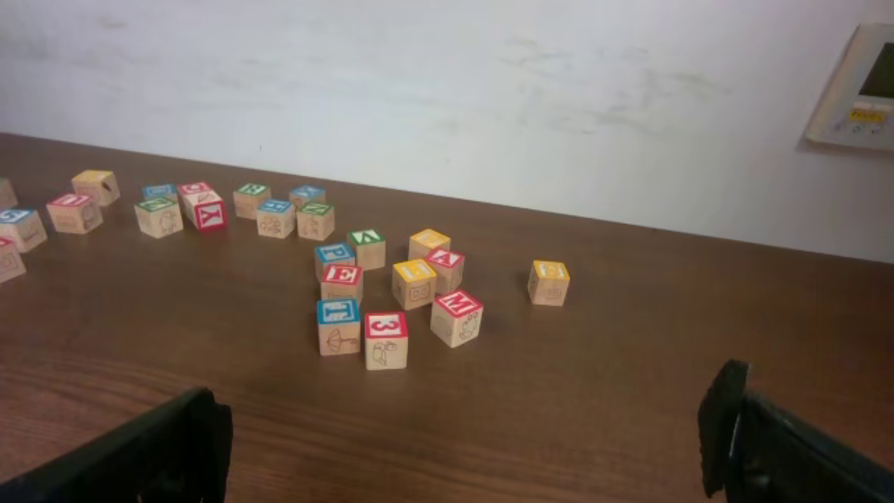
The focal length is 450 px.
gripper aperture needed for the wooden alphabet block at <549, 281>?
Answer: To fit around the wooden alphabet block at <549, 281>, the fingers should spread 3.7 cm.
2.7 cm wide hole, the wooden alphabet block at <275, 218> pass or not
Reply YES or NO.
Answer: NO
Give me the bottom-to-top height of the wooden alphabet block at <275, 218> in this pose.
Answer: The wooden alphabet block at <275, 218> rises 3.2 cm from the table.
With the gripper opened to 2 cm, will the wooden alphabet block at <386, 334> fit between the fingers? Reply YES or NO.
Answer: NO
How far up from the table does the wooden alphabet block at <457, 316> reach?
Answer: In this pose, the height of the wooden alphabet block at <457, 316> is 3.2 cm.
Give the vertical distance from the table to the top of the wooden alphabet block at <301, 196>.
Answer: Measured up from the table, the highest point of the wooden alphabet block at <301, 196> is at 3.4 cm.
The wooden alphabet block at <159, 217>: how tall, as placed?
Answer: The wooden alphabet block at <159, 217> rises 3.2 cm from the table.
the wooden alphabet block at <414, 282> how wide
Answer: Measured across, the wooden alphabet block at <414, 282> comes to 4.1 cm.
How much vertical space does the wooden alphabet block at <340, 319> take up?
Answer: The wooden alphabet block at <340, 319> rises 3.1 cm from the table.
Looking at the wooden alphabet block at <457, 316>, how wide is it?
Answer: Edge to edge, the wooden alphabet block at <457, 316> spans 4.0 cm.
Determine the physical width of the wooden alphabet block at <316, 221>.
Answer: The estimated width of the wooden alphabet block at <316, 221> is 3.8 cm.
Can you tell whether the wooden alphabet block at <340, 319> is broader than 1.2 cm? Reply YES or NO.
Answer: YES
